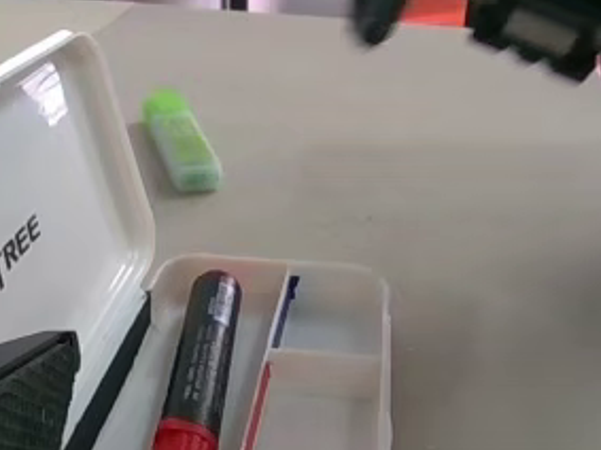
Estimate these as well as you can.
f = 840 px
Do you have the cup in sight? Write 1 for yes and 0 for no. 0
Locate the slim black-barrelled red marker and estimate the distance from the camera (millimeters). If something is missing from the image, reply N/A. <192, 408>, 235mm
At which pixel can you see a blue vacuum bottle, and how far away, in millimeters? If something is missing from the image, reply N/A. N/A
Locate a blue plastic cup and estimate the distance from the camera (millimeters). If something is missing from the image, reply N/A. N/A
